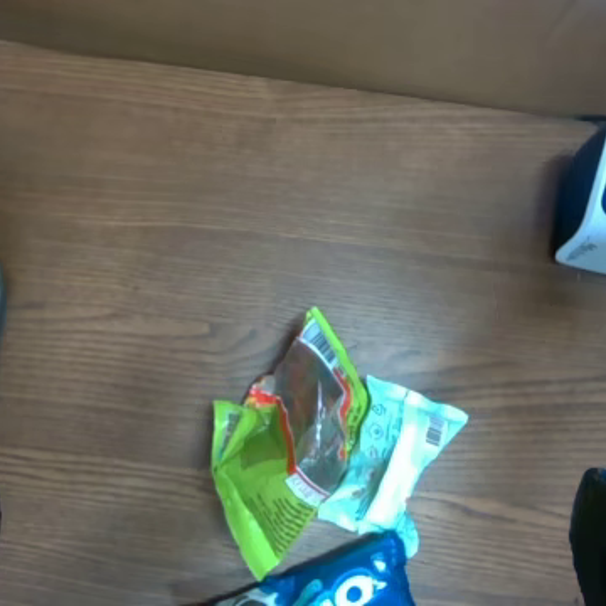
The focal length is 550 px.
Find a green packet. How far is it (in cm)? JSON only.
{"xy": [285, 435], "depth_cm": 40.8}
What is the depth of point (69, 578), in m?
0.43
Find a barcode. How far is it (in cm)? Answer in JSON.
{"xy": [312, 337], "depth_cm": 43.1}
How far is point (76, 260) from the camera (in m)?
0.49
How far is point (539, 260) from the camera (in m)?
0.52
